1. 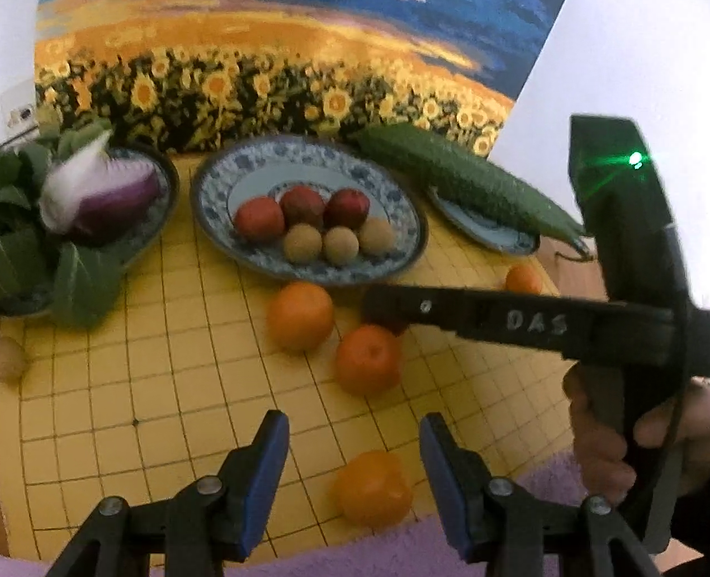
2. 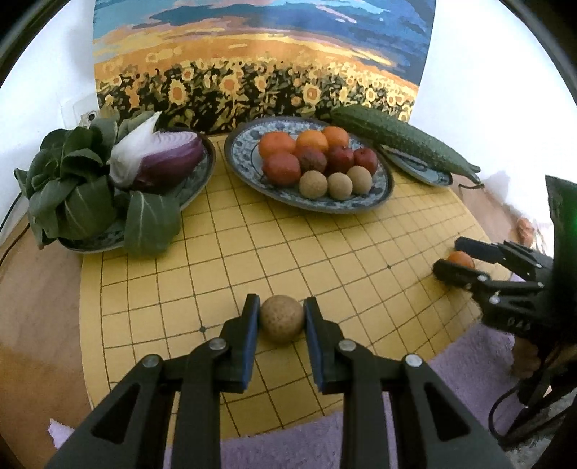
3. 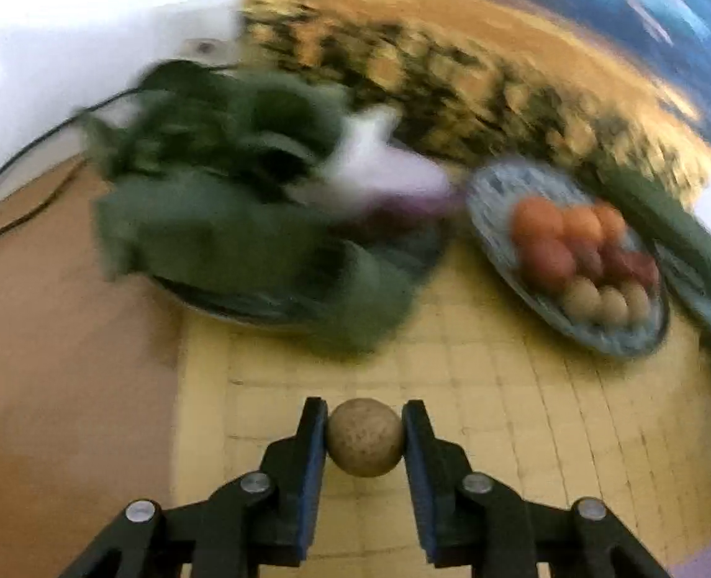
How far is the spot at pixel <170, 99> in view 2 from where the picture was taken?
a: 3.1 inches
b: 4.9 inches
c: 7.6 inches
c
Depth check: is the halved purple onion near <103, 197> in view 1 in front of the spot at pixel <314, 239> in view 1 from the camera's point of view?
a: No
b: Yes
b
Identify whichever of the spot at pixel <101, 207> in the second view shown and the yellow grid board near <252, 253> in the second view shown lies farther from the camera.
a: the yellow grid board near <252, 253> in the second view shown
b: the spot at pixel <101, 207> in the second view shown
a
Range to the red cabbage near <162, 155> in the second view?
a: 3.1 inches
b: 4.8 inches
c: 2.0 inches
b
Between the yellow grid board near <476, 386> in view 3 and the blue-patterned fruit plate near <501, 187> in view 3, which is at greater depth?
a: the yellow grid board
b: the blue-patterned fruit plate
b
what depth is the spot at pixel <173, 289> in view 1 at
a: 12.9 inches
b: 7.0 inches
b
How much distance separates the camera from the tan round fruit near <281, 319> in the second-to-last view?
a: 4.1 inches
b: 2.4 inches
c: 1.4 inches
a
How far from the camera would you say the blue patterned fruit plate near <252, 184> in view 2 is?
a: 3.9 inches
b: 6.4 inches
b
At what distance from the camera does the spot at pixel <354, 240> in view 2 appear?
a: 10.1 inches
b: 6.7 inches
b
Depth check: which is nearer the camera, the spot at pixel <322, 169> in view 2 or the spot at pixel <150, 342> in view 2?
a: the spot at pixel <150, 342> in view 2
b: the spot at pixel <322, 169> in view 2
a
